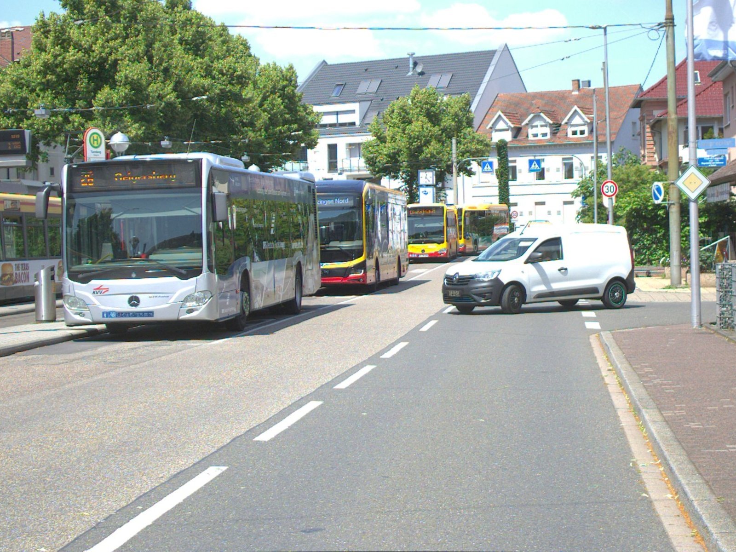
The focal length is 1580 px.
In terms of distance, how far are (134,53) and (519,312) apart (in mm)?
40112

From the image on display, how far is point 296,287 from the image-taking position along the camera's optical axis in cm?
3157

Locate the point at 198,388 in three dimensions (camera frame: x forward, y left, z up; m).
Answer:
(16.37, 1.76, -1.16)

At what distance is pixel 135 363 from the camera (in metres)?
20.1

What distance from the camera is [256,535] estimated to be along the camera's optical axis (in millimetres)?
8133

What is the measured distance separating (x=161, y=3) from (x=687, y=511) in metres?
67.1

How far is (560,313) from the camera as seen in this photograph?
102 feet

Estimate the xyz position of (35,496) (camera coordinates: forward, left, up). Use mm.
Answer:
(9522, 2005, -1317)

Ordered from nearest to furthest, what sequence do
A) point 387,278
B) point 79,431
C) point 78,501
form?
point 78,501 → point 79,431 → point 387,278

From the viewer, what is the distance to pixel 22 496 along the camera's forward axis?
9.43m

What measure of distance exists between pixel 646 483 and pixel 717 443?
1474 millimetres

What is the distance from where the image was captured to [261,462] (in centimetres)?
1088

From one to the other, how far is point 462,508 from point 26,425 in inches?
206

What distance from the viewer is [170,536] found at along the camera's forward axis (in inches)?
318

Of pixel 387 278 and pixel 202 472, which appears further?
pixel 387 278

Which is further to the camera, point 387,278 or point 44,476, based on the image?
point 387,278

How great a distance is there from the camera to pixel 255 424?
1297 centimetres

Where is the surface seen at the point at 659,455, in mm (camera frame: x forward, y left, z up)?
(11441, -2119, -1296)

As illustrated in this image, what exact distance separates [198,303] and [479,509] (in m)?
16.6

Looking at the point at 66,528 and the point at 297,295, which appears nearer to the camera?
the point at 66,528

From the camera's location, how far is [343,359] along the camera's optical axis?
2054 centimetres

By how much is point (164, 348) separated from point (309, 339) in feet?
8.32

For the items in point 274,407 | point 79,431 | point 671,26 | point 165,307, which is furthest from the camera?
point 671,26
